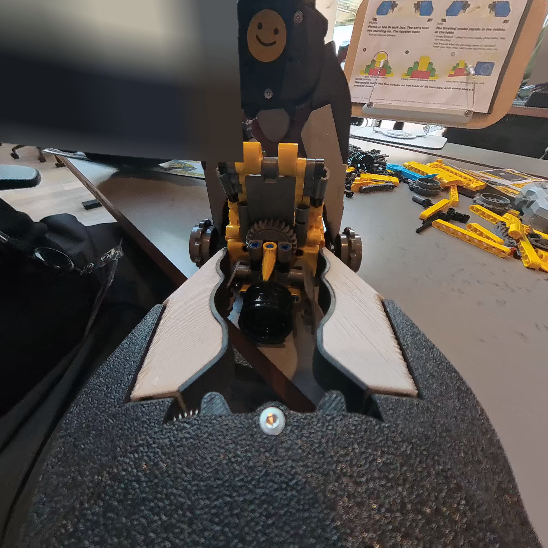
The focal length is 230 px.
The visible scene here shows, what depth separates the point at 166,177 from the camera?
1.152 ft

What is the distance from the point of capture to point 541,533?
0.283 feet

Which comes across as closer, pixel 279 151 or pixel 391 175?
pixel 279 151

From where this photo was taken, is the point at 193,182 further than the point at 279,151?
Yes

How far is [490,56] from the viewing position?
1.473ft

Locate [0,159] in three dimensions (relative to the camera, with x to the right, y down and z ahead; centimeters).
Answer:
(-287.1, -119.8, 241.1)

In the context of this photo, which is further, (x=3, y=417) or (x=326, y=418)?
(x=3, y=417)

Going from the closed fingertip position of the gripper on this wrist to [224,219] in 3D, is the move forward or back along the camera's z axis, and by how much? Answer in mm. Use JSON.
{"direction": "forward", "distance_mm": 38}

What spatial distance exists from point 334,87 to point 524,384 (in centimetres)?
21.4

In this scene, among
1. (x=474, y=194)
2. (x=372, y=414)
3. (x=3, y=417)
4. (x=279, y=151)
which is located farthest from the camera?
(x=474, y=194)

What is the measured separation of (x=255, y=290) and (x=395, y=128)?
2.559 feet

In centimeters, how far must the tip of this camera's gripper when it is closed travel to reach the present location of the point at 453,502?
12.9

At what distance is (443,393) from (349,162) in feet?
1.41

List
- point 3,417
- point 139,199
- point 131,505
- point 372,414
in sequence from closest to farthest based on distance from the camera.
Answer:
point 131,505
point 372,414
point 3,417
point 139,199

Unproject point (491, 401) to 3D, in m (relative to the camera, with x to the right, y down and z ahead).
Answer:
(0.115, 0.067, 0.122)

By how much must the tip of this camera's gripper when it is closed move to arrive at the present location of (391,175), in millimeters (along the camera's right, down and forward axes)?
(193, -148, 226)

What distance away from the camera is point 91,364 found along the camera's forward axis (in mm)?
224

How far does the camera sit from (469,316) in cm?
16.5

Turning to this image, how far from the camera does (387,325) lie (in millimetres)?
82

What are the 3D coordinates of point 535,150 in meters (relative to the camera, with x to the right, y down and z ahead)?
(1.441, -0.678, 1.266)

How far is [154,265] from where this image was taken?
332mm

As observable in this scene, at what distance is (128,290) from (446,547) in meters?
0.34

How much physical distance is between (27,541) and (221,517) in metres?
0.03

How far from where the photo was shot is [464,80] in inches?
18.26

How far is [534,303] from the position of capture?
17.7cm

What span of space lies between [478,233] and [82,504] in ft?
1.11

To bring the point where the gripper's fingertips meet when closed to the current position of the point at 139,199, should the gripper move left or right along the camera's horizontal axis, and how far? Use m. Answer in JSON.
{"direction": "left", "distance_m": 0.168}
